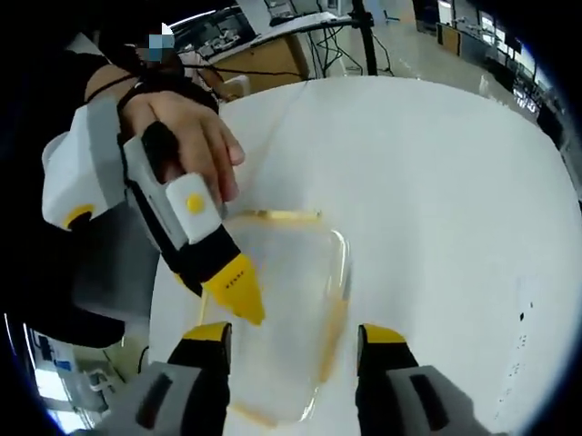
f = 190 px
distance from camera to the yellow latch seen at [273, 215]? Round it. 10 inches.
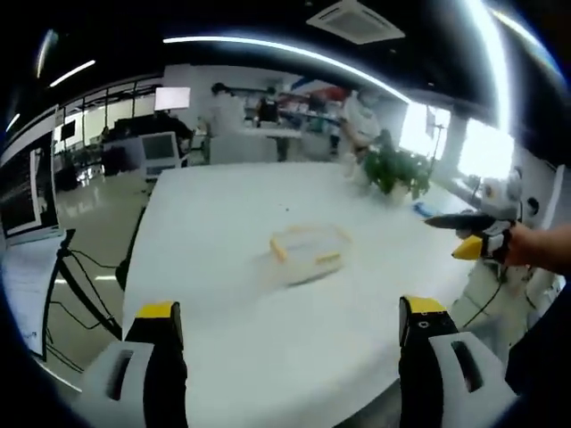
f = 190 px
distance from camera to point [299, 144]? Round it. 110 inches.
